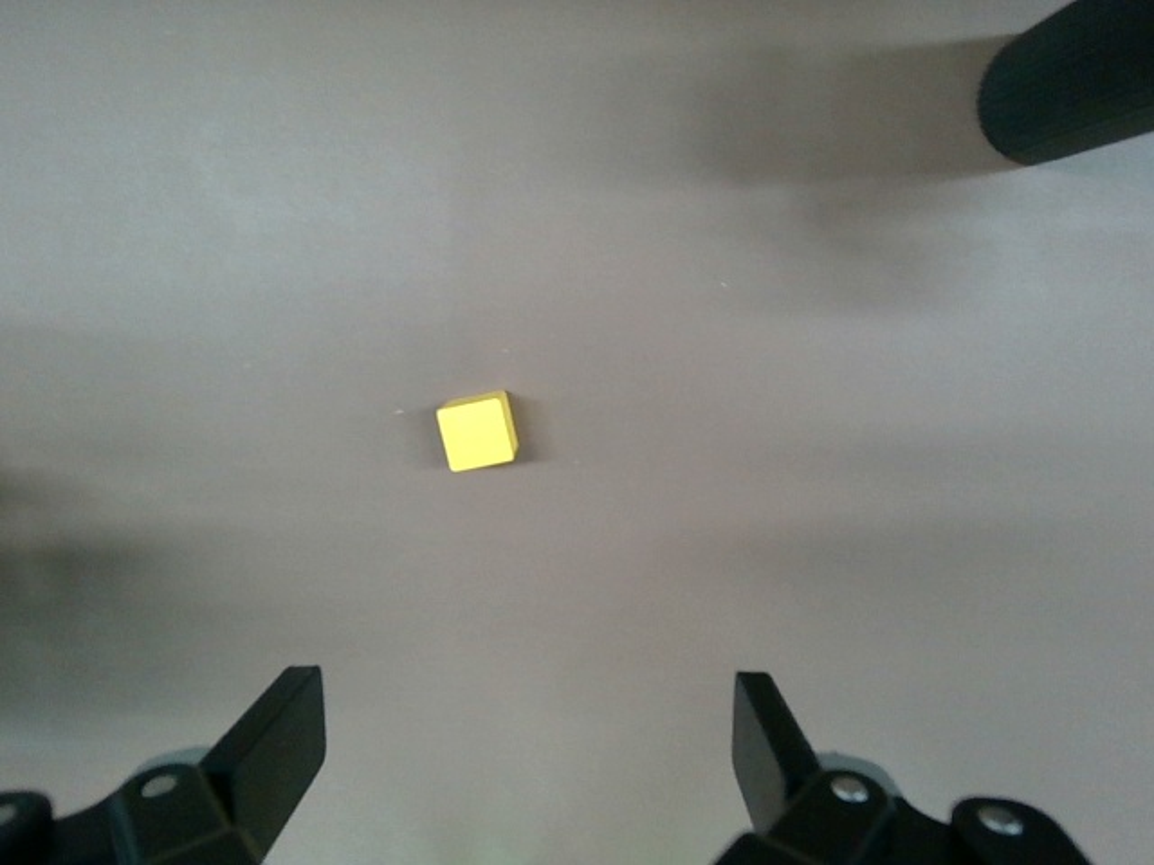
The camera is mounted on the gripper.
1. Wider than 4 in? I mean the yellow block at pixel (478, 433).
No
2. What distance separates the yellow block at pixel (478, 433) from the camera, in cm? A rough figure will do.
Around 54 cm
